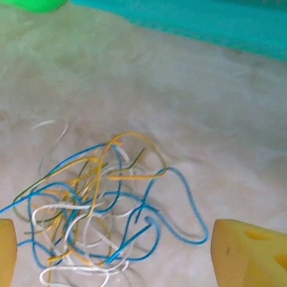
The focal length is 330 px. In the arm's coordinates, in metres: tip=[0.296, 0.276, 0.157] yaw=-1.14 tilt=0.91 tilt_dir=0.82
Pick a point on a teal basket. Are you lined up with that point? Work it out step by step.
Teal basket: at (194, 18)
Spot straight below the gripper: (207, 236)
Offset right in the image ≈ 0.024 m, ignoring height (the point only appears left of the landing spot because of the viewpoint)
Offset up in the image ≈ 0.095 m
Image right, in the arm's axes = (cos(yaw), sin(yaw)) = (cos(-1.14), sin(-1.14)) = (0.418, -0.909)
Image up, in the arm's axes = (-sin(yaw), cos(yaw)) = (0.909, 0.418)
Move = offset right · image right + offset up · image up = 0.024 · (0.418, -0.909) + 0.095 · (0.909, 0.418) = (0.096, 0.018) m
Goal = tip + move = (0.296, 0.276) + (0.096, 0.018) = (0.392, 0.294) m
Length of the move = √(0.096² + 0.018²) = 0.098 m
Lined up (within 0.02 m)? 0.098 ≥ 0.02, so no
